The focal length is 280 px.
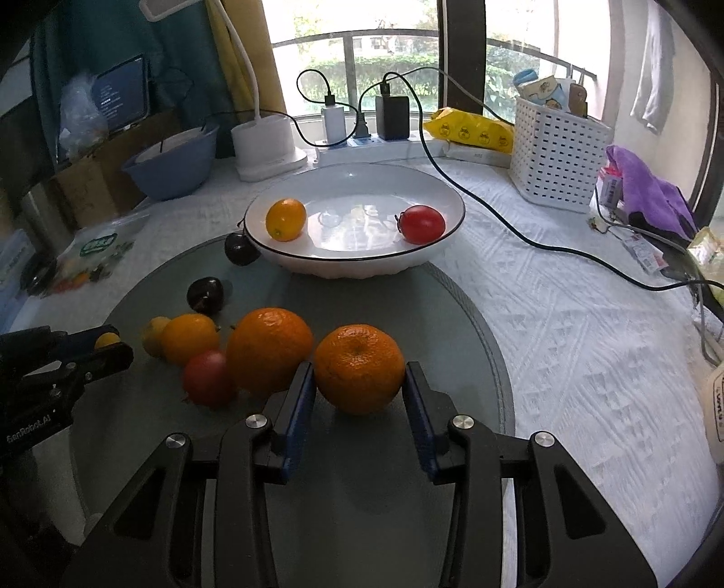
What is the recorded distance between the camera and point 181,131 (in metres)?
0.407

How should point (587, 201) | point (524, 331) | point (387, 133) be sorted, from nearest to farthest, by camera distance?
point (524, 331), point (587, 201), point (387, 133)

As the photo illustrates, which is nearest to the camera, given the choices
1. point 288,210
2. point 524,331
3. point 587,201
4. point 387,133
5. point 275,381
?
point 275,381

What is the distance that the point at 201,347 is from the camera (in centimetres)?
13.5

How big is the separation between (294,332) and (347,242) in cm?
11.0

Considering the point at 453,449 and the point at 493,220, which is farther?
the point at 493,220

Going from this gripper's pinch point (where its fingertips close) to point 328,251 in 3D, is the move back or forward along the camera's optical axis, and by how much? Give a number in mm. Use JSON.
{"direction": "forward", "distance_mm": 75}

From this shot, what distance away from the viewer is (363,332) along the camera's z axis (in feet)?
0.366

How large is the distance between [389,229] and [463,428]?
17.5 centimetres

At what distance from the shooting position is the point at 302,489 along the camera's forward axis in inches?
3.98

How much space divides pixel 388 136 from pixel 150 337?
361mm

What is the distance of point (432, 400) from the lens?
0.089 metres

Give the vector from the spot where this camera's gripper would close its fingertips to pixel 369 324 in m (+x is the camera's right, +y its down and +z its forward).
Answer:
(0.005, -0.020, 0.034)

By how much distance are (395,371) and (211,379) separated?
87mm

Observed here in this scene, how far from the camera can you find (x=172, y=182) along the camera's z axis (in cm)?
30.1

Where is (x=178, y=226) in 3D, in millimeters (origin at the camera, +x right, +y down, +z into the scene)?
(-212, -82, 274)

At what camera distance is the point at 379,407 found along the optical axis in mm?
107

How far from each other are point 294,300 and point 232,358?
6.9 centimetres

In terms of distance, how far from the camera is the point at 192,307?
0.165 m

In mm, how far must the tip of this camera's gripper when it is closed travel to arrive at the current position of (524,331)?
105

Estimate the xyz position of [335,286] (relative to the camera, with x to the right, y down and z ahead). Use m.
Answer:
(-0.015, -0.007, 0.186)

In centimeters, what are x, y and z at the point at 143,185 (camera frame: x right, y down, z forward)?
(-30.7, -15.8, 28.8)

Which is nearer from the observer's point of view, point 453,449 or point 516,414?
point 453,449

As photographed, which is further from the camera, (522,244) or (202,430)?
(522,244)

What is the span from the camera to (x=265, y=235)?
20.0 cm

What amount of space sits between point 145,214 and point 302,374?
1.283 feet

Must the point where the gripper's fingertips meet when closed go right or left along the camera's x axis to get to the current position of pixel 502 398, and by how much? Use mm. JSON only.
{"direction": "right", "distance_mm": 73}
